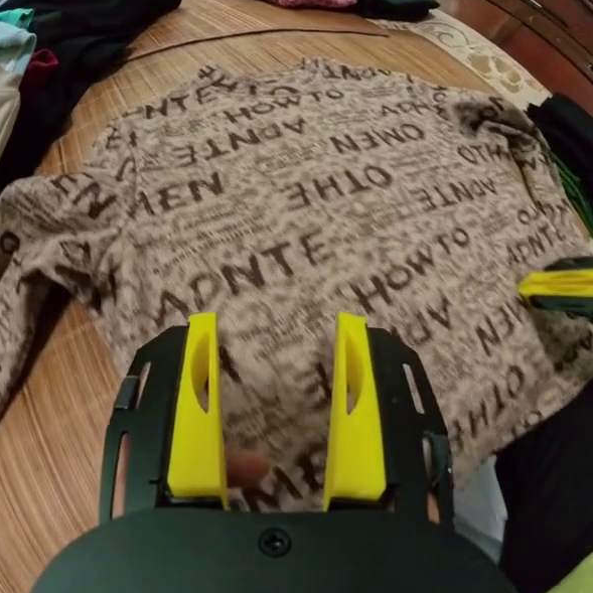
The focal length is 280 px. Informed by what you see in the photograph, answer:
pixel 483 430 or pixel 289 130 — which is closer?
pixel 483 430

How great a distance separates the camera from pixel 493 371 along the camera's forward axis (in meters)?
0.361

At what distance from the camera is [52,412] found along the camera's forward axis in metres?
0.255

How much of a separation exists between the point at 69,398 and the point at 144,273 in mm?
187

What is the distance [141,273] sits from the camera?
0.323 metres

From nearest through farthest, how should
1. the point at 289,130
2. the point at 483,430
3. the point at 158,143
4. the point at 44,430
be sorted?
the point at 44,430 < the point at 483,430 < the point at 158,143 < the point at 289,130

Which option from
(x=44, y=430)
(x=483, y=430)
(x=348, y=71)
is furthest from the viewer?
(x=348, y=71)

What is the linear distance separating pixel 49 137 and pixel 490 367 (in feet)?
2.982

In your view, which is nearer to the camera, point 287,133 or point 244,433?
point 244,433

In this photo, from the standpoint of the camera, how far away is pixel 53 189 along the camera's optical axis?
0.960 feet

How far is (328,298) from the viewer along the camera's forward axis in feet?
1.188

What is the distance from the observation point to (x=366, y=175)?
0.456 meters

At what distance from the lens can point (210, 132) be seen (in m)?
0.446

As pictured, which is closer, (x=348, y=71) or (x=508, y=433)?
(x=508, y=433)

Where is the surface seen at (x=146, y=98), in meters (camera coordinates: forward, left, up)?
(0.478, 0.309, 0.435)

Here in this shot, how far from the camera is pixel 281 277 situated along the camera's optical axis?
1.198ft

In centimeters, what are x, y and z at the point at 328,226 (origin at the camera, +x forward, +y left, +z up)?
(40.3, -4.6, 10.1)

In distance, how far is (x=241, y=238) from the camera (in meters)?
0.376

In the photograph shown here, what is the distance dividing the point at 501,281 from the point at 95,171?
71.0 centimetres

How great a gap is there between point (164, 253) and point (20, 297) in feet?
0.623

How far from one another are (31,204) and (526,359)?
793 millimetres

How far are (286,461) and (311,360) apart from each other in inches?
4.69

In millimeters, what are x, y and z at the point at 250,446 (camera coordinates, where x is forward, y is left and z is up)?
(280, 49, -162)
